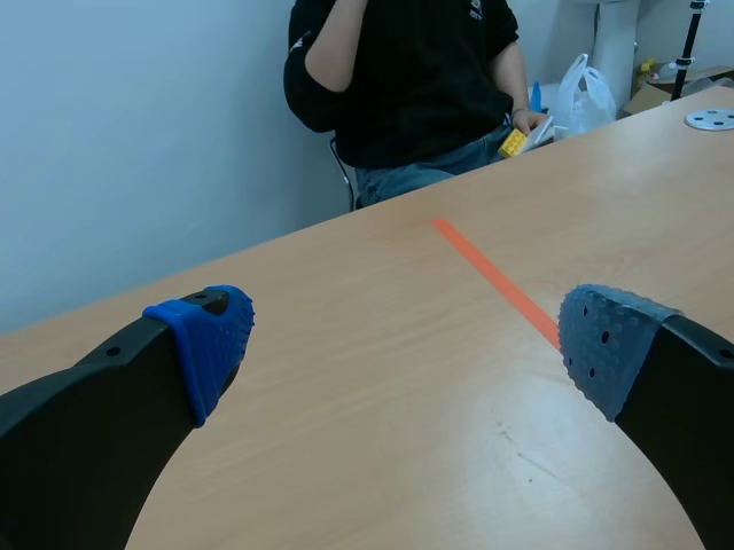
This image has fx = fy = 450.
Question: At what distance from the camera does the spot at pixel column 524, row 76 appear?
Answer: ~42.5 in

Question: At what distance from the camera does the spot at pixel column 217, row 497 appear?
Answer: ~13.7 in

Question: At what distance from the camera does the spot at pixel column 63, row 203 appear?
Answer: ~31.0 in

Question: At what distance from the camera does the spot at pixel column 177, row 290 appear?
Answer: ~22.7 in

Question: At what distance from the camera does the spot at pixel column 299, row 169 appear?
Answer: ~42.4 in

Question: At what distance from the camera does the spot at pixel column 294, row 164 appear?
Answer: ~41.9 in

